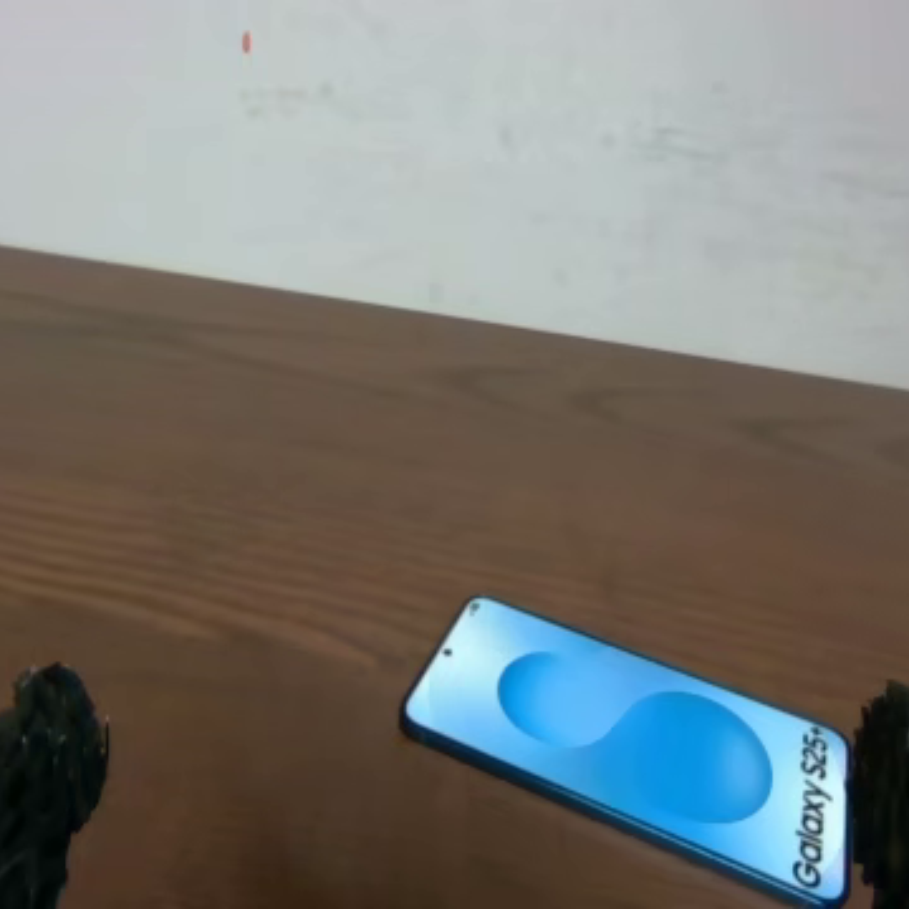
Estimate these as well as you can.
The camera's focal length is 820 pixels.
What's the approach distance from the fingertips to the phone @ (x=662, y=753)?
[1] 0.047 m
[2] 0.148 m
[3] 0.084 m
2

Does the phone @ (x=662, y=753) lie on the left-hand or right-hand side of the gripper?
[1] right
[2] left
1

